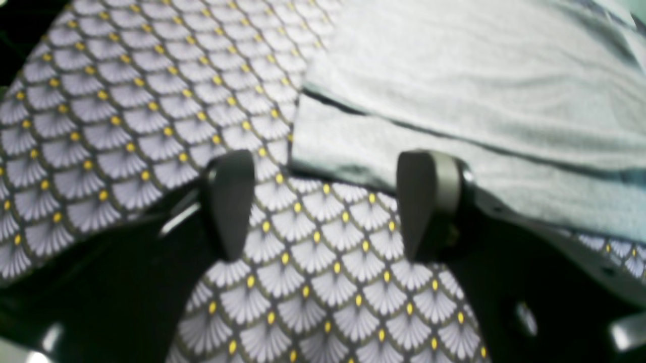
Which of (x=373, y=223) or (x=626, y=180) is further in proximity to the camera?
(x=626, y=180)

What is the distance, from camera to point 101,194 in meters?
0.20

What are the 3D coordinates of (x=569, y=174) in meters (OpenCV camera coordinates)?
(0.243, -0.010, 0.274)

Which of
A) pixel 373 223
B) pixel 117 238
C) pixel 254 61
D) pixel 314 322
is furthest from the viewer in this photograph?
pixel 254 61

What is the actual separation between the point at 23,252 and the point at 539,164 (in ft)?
1.40

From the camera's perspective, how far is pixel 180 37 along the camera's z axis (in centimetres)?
25.9

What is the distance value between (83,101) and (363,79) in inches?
9.48

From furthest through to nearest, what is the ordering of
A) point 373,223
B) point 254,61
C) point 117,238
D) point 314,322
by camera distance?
point 254,61 > point 373,223 > point 314,322 > point 117,238

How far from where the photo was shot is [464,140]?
0.26 metres

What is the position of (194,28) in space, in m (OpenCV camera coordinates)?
(-0.131, -0.152, 0.266)

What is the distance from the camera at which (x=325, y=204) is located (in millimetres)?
223

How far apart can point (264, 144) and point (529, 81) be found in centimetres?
31.3

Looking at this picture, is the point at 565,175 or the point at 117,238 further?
the point at 565,175

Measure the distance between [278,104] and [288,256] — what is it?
0.444 feet

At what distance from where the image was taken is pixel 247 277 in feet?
0.64

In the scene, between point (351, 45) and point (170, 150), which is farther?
point (351, 45)

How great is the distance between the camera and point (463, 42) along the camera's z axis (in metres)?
0.32

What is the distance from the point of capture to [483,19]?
0.34 m

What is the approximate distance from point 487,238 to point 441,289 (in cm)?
16.1

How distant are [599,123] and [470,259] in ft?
1.23

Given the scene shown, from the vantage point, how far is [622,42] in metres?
0.38

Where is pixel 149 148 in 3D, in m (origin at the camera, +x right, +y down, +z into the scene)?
(-0.140, -0.028, 0.214)

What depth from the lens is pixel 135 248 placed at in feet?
0.19
